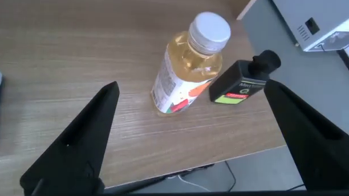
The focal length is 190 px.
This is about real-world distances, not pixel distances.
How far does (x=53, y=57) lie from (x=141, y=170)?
23.4 cm

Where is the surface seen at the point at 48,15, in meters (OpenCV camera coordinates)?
(-0.224, -0.146, 0.329)

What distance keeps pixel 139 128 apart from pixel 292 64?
5.498 ft

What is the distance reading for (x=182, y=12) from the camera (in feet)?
1.456

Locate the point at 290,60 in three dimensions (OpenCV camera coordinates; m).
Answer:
(0.993, -0.325, 1.568)

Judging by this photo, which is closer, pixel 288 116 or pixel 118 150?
pixel 288 116

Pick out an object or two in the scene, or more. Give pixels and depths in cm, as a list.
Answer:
- small dark bottle [242,83]: 29.9 cm

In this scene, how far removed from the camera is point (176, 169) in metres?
0.301

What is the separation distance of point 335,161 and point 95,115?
0.329 feet

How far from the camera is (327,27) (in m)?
1.442

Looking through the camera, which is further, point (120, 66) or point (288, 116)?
point (120, 66)

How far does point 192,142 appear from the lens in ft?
1.079

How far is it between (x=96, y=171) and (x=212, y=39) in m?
0.155

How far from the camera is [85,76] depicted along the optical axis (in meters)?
0.314

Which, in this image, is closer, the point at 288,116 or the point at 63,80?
the point at 288,116

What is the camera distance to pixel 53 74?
297 millimetres

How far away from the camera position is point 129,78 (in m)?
0.337

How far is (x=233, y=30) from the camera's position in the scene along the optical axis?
19.01 inches
